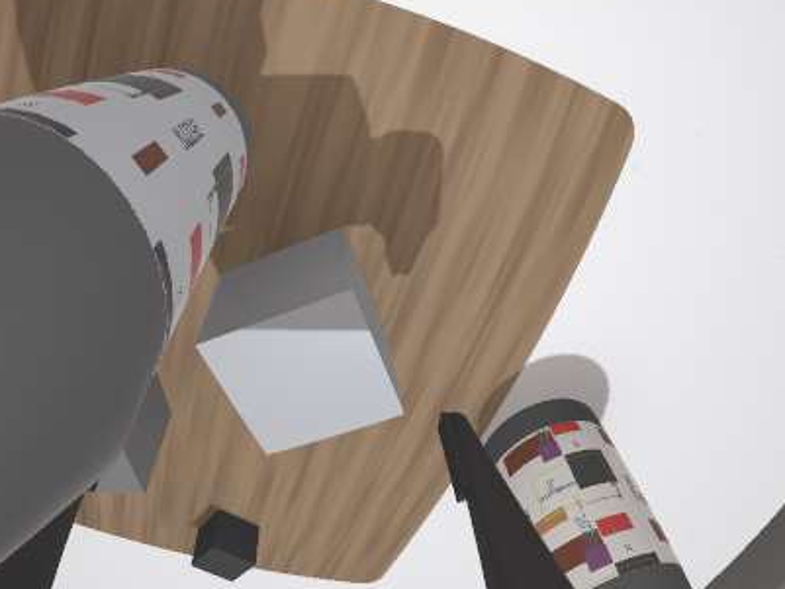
If we only count the gripper's forward direction, how far is the cube at pixel x=226, y=546 from the fingertips? Reply in plain English. Roughly 3.9 cm.
Is the gripper's aim off the cube at pixel x=300, y=345 by no more than 3 cm? Write 1 for yes and 0 for no. 1
For alignment with the bottle at pixel x=605, y=544, would you move the gripper left or right? Reply in plain English. I'd say right.
Seen from my wrist camera, is the bottle at pixel x=605, y=544 above or below my line, and how far? Reply in plain English. Should be 4.9 cm down.
